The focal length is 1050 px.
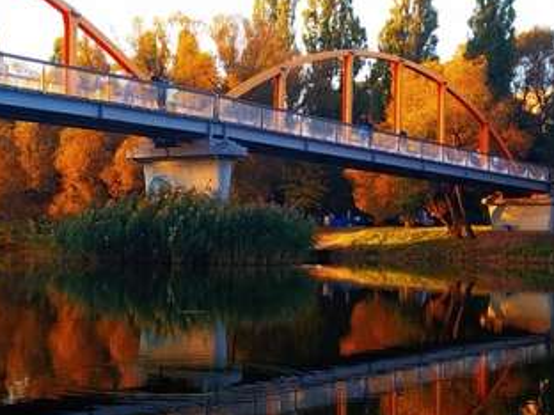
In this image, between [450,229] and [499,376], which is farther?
[450,229]

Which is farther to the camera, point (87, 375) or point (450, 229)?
point (450, 229)

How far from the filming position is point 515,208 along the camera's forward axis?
64.7 meters

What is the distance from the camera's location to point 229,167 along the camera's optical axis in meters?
46.4

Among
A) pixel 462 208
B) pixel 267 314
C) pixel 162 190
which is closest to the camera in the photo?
pixel 267 314

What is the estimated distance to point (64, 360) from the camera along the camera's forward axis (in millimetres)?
17225

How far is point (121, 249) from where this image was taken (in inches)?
1798

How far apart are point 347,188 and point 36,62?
37.5 metres

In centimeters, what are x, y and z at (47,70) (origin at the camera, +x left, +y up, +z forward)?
(827, 495, 3811)

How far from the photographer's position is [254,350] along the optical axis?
63.5 feet

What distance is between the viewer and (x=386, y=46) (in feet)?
255

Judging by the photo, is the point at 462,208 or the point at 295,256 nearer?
the point at 295,256

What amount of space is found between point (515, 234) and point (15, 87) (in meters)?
32.7

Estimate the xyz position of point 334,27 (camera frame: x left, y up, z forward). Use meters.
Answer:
(-4.38, 13.66, 80.04)

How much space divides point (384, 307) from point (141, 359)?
13390 mm

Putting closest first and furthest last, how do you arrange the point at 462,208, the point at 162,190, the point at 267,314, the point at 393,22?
the point at 267,314, the point at 162,190, the point at 462,208, the point at 393,22

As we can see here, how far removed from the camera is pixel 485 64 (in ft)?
217

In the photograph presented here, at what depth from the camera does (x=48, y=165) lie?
63598mm

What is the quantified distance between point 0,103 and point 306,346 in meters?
20.4

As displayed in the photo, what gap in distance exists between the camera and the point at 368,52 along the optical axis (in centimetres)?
5675

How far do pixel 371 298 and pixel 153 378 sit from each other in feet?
60.0

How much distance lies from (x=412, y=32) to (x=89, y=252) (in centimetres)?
3833

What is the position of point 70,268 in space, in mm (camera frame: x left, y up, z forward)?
(9018, -2675, 46100)
